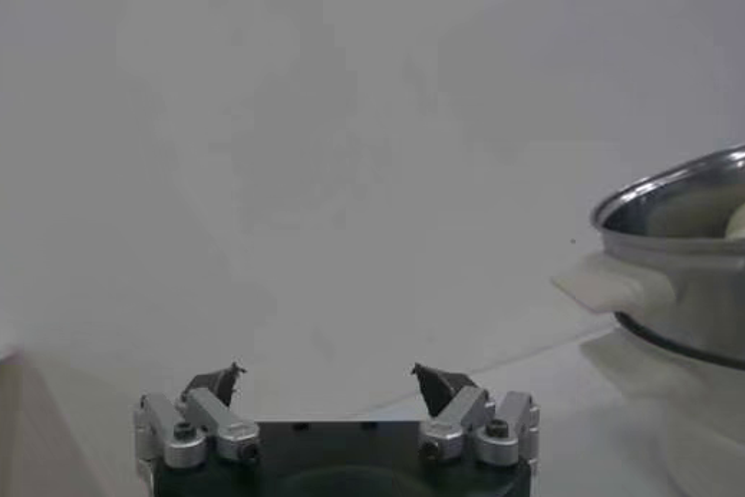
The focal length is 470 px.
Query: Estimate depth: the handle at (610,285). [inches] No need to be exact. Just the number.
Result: 12
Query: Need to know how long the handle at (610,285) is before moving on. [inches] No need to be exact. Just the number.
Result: 3
